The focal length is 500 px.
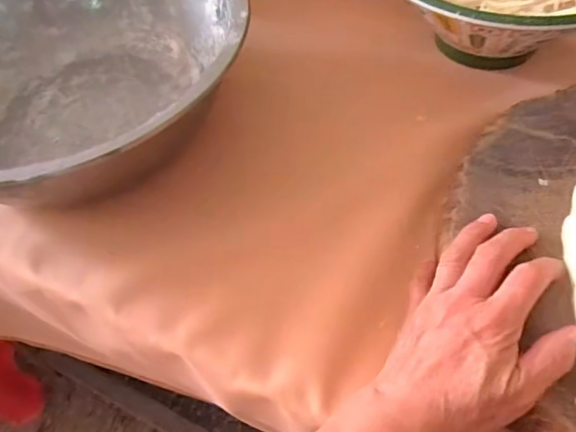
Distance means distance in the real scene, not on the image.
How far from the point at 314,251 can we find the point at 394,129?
0.500 feet

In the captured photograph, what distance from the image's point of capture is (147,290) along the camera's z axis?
1.225 feet

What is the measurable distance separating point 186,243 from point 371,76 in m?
0.251

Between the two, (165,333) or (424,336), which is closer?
(424,336)

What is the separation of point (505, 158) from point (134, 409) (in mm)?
875

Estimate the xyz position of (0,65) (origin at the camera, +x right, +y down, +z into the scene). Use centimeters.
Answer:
(-31.2, -16.2, 51.5)

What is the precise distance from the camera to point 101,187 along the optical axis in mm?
396

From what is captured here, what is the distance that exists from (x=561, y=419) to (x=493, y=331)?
5.6 centimetres

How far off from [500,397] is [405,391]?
4.8 cm

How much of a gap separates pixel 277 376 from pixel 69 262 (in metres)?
0.190

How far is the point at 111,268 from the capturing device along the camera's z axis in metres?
0.383

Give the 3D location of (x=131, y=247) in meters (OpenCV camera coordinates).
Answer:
(-0.127, 0.025, 0.389)

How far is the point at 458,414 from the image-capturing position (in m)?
0.272

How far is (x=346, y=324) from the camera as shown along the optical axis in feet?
1.160

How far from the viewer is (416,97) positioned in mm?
483

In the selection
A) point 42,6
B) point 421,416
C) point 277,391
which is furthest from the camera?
point 42,6

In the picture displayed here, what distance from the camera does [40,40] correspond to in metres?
0.540

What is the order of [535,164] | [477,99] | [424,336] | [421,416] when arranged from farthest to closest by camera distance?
[477,99], [535,164], [424,336], [421,416]

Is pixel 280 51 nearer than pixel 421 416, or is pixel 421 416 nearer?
pixel 421 416

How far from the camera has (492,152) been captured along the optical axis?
391 millimetres

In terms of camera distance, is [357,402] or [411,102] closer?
[357,402]

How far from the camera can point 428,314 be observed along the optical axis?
308 millimetres

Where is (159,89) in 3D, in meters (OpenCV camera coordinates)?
(-0.146, -0.141, 0.546)
